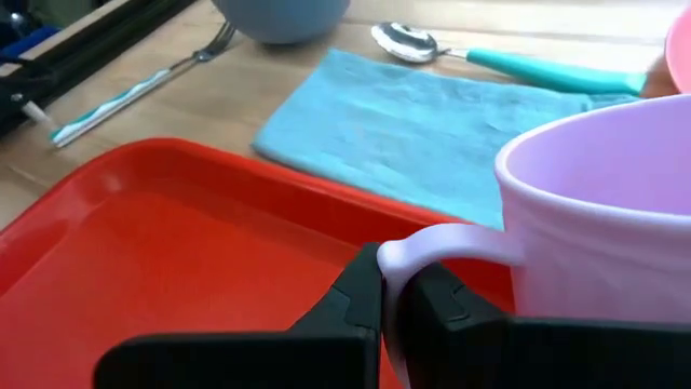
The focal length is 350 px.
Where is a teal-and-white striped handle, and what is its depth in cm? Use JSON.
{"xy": [66, 134], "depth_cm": 31.8}
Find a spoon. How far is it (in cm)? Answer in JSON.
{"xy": [406, 42], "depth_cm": 29.6}
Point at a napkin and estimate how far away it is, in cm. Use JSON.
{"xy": [396, 130], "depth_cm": 24.6}
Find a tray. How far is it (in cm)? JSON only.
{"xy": [186, 238], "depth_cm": 22.3}
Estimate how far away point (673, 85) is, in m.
0.223
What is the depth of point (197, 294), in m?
0.195
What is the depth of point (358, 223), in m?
0.183
